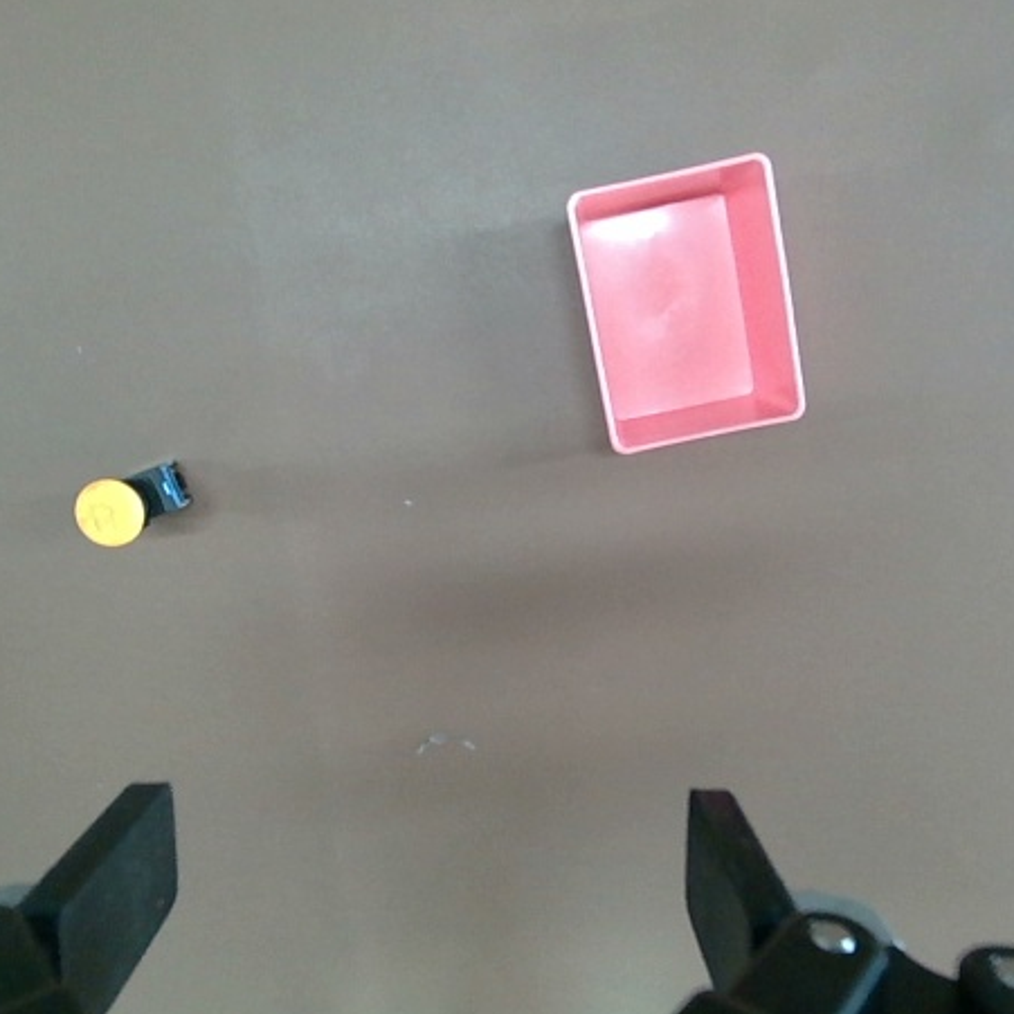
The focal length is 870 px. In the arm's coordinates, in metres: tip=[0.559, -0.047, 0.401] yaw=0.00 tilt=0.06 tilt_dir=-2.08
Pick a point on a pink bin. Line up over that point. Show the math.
Pink bin: pixel (686, 302)
Going straight down, the gripper lands at: (495, 477)
Gap right in the image ≈ 0.120 m
Gap up in the image ≈ 0.110 m
Image right, in the arm's axes = (cos(yaw), sin(yaw)) = (cos(0.00), sin(0.00)) = (1.000, 0.000)
Image up, in the arm's axes = (-sin(yaw), cos(yaw)) = (0.000, 1.000)
Move = gap right × image right + gap up × image up = 0.120 × (1.000, 0.000) + 0.110 × (0.000, 1.000) = (0.120, 0.110) m
Goal = tip + move = (0.559, -0.047) + (0.120, 0.110) = (0.679, 0.063) m
Length of the move = √(0.120² + 0.110²) = 0.163 m
Lined up to begin with (within 0.02 m)? 0.163 ≥ 0.02, so no
